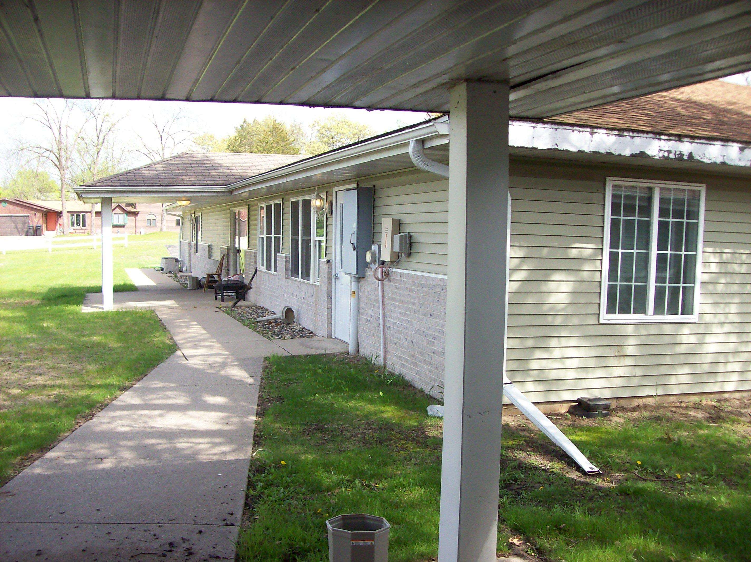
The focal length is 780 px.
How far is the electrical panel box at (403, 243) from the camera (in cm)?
832.8
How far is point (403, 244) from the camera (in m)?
8.265
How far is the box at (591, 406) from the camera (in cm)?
710.5
